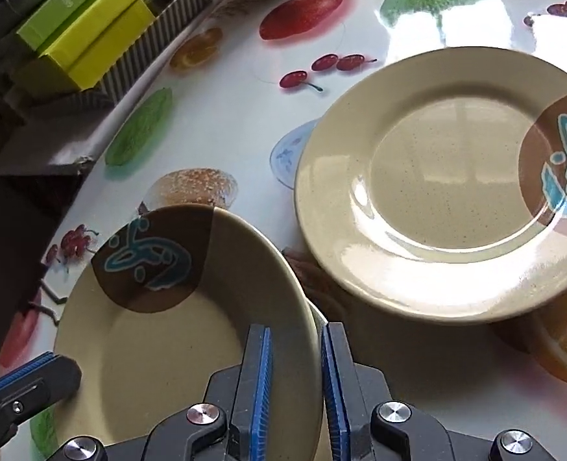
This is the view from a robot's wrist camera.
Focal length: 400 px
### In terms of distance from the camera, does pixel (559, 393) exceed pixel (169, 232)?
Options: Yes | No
No

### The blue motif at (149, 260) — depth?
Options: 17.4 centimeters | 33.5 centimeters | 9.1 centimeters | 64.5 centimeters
17.4 centimeters

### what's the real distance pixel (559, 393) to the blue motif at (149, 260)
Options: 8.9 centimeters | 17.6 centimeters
17.6 centimeters

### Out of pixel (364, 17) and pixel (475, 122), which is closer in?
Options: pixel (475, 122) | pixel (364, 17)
pixel (475, 122)

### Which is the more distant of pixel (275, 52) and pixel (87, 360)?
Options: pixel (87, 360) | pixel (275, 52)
pixel (275, 52)

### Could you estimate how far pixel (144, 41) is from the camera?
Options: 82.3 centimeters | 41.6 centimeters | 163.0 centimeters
41.6 centimeters

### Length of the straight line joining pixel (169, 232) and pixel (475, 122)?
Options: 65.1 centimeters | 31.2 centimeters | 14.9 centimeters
14.9 centimeters

